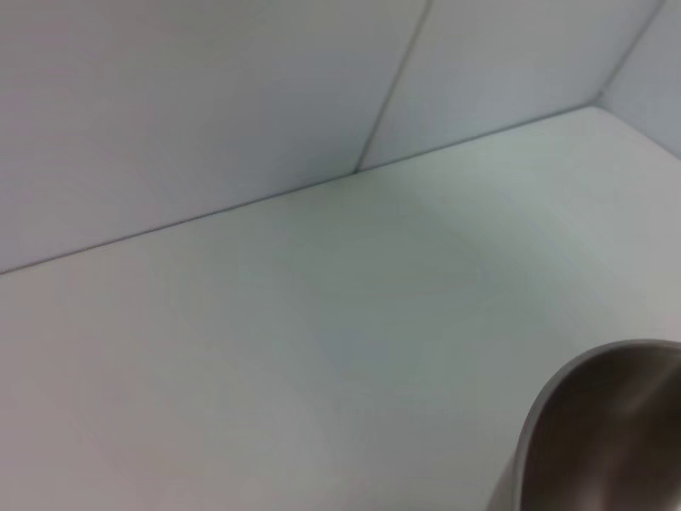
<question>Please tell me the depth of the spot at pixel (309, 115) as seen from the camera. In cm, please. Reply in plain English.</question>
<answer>About 39.2 centimetres.</answer>
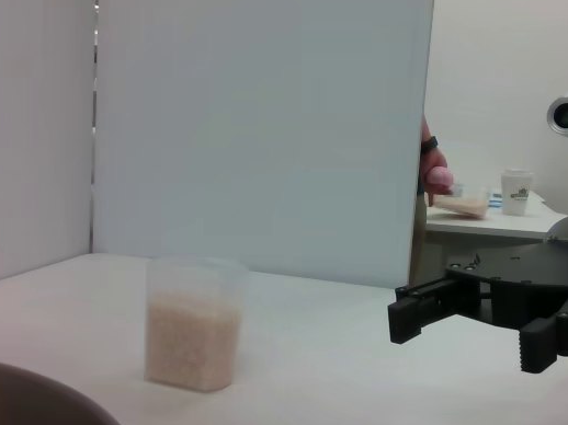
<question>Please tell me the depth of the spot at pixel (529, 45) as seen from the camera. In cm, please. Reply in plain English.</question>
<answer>About 164.5 centimetres.</answer>
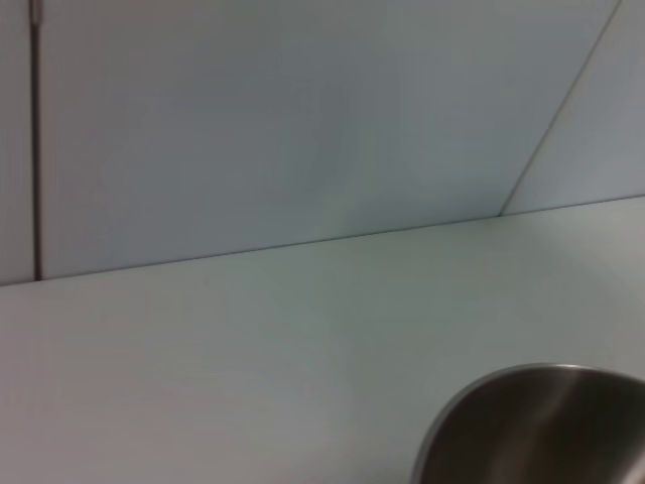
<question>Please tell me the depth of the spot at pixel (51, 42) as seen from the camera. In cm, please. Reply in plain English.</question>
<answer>About 28.5 centimetres.</answer>
